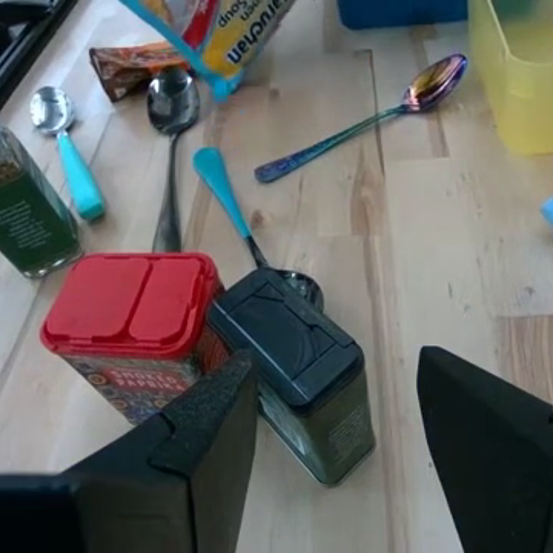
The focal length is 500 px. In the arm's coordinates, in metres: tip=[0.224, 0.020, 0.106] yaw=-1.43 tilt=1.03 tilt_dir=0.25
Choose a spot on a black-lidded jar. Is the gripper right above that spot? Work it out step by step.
Black-lidded jar: at (297, 377)
Spot straight below the gripper: (372, 511)
Offset right in the image: about -0.017 m
Offset up in the image: about 0.022 m
Image right, in the arm's axes = (cos(yaw), sin(yaw)) = (cos(-1.43), sin(-1.43)) = (0.140, -0.990)
Image up, in the arm's axes = (-sin(yaw), cos(yaw)) = (0.990, 0.140)
Move = offset right * image right + offset up * image up = -0.017 * (0.140, -0.990) + 0.022 * (0.990, 0.140) = (0.019, 0.020) m
Target = tip + move = (0.224, 0.020) + (0.019, 0.020) = (0.243, 0.040) m
Length of the move = sqrt(0.019^2 + 0.020^2) = 0.028 m
Lined up (within 0.02 m)? 0.028 >= 0.02, so no
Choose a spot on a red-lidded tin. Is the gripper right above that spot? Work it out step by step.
Red-lidded tin: at (131, 332)
Spot straight below the gripper: (372, 511)
Offset right in the image: about -0.078 m
Offset up in the image: about 0.045 m
Image right, in the arm's axes = (cos(yaw), sin(yaw)) = (cos(-1.43), sin(-1.43)) = (0.140, -0.990)
Image up, in the arm's axes = (-sin(yaw), cos(yaw)) = (0.990, 0.140)
Move = offset right * image right + offset up * image up = -0.078 * (0.140, -0.990) + 0.045 * (0.990, 0.140) = (0.034, 0.084) m
Target = tip + move = (0.224, 0.020) + (0.034, 0.084) = (0.258, 0.104) m
Length of the move = sqrt(0.034^2 + 0.084^2) = 0.091 m
Lined up (within 0.02 m)? 0.091 >= 0.02, so no
